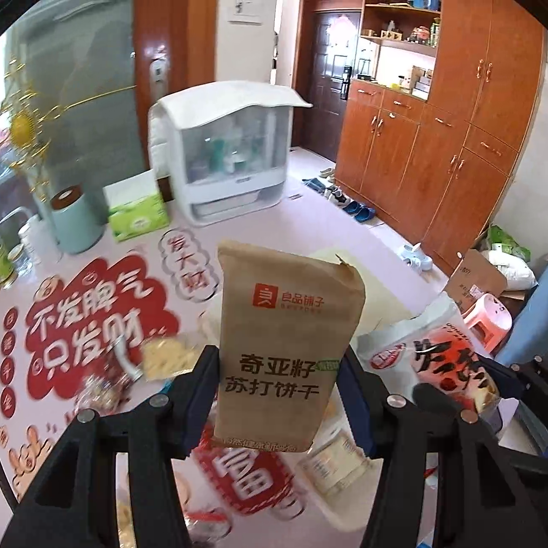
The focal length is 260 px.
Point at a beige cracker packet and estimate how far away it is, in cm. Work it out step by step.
Pixel: (290, 311)
Edges: (220, 344), (345, 350)
Size in pixels = sqrt((345 - 220)^2 + (350 - 344)^2) = 125 px
Real size ≈ 5.2 cm
Distance from the camera = focal length * real size / size in pixels = 260 * 5.2 / 125 = 10.8 cm
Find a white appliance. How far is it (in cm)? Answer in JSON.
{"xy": [220, 139], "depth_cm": 43.9}
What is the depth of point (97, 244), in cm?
50.2
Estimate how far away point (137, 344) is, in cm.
35.6
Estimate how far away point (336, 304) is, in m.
0.098
